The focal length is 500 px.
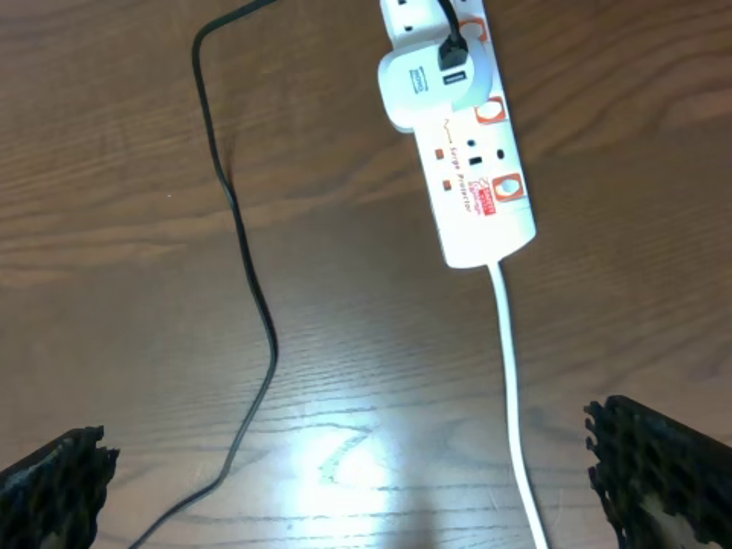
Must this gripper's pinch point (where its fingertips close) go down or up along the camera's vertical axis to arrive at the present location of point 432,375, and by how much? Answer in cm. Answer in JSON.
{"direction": "down", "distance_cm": 4.5}

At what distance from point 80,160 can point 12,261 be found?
11.2 cm

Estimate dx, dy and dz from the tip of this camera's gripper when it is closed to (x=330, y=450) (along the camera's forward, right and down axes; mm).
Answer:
(310, -23, 110)

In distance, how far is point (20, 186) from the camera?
1.322 feet

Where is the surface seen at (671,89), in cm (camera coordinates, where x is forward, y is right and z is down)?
(35.2, 20.9, -12.7)

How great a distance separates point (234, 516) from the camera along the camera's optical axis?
0.420 metres

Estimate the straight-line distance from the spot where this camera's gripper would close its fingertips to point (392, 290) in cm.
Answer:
29.3

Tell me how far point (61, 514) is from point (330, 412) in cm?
32.8

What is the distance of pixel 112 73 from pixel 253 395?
0.288 meters

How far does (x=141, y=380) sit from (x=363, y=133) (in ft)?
0.914

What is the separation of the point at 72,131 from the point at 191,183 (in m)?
0.114

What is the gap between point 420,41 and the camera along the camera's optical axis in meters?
0.336

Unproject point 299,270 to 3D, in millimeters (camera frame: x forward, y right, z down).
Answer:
(390, -53, -3)

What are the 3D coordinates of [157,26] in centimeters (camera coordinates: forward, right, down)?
(37.7, -16.5, -19.6)

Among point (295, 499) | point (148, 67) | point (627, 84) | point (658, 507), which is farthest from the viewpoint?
point (295, 499)

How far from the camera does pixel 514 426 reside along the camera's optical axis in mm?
387

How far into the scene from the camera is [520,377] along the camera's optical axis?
384mm

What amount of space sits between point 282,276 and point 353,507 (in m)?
0.199

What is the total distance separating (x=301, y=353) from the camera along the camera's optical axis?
0.397 metres

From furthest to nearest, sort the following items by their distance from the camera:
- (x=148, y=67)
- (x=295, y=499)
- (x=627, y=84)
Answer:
(x=295, y=499) > (x=148, y=67) > (x=627, y=84)

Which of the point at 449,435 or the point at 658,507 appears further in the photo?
the point at 449,435

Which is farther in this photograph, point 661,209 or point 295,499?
point 295,499

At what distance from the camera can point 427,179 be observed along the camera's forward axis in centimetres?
34.9

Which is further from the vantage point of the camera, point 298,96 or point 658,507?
point 298,96

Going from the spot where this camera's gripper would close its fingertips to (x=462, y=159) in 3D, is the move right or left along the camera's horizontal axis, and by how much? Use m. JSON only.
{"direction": "right", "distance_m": 0.073}

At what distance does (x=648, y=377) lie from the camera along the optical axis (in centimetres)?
37.5

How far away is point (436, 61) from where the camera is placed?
0.308 m
